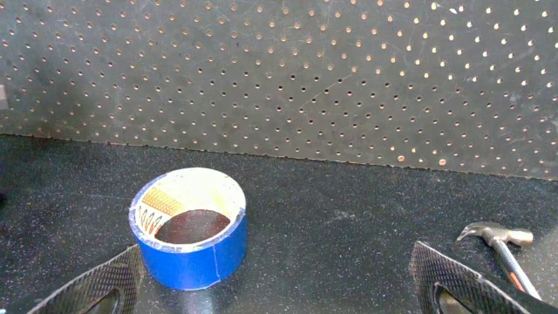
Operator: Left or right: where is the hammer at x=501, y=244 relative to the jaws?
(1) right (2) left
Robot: (1)
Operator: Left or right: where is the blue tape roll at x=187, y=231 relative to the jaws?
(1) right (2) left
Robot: (2)
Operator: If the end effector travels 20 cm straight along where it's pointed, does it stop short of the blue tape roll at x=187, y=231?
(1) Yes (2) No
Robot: (2)
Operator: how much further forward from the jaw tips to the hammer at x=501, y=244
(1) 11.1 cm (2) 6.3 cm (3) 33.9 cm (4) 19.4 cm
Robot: (1)
